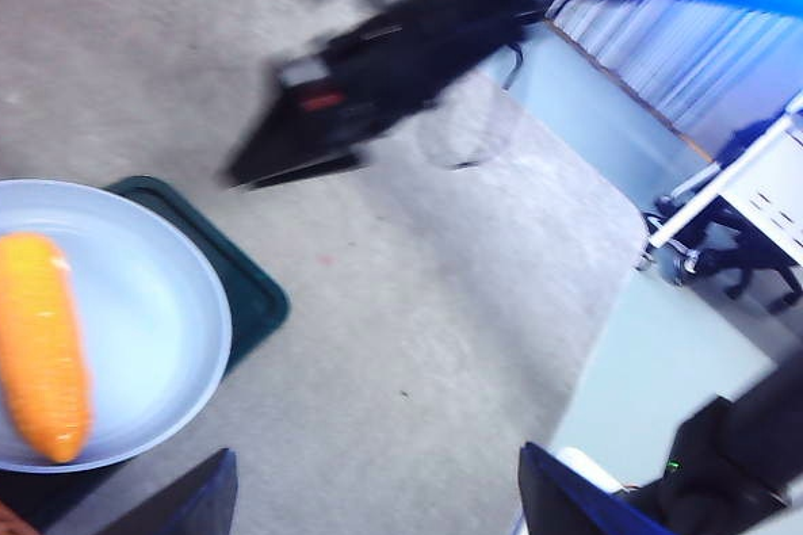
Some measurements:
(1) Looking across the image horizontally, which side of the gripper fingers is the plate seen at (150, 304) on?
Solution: left
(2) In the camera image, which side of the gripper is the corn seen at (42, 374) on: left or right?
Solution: left
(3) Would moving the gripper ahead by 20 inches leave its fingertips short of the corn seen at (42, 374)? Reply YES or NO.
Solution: NO
